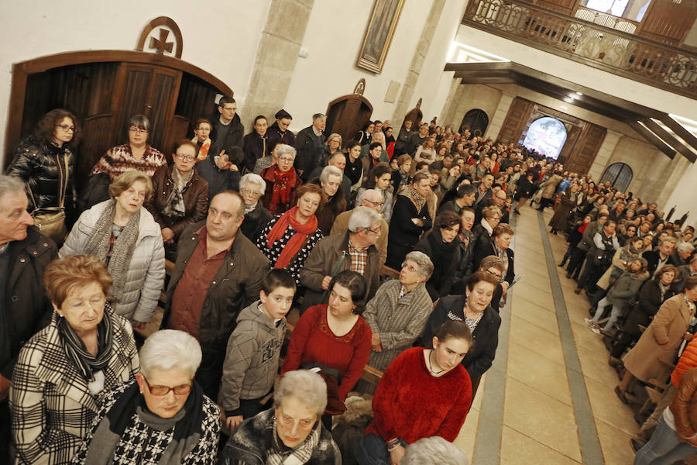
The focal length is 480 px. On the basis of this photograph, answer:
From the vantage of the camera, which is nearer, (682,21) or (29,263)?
(29,263)

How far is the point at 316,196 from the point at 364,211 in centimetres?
44

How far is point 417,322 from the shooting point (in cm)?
386

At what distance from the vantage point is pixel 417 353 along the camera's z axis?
10.0 ft

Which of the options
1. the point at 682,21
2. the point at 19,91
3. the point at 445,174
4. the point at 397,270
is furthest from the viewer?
the point at 682,21

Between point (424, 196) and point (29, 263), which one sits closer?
point (29, 263)

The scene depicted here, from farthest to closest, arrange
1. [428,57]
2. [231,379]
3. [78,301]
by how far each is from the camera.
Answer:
[428,57] > [231,379] > [78,301]

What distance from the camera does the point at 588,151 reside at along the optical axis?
26.5 m

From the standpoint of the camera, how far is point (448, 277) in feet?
16.6

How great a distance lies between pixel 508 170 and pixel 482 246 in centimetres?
936

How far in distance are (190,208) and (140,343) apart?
125 centimetres

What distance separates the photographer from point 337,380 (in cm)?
312

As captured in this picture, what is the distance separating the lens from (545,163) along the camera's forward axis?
23484 millimetres

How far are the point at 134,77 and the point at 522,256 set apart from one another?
10.3 metres

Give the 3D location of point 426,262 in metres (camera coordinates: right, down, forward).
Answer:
(0.62, 0.24, 3.78)

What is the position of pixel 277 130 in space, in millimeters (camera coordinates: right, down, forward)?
(-1078, -1550, 7266)

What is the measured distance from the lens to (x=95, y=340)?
2.48 metres

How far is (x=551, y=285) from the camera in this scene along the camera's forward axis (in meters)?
10.9

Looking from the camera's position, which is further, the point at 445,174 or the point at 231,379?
the point at 445,174

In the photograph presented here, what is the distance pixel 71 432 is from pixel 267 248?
2.06 m

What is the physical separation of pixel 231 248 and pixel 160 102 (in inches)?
126

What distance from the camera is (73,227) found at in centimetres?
318

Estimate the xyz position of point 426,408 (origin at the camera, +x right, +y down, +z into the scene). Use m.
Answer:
(0.49, 1.10, 3.00)
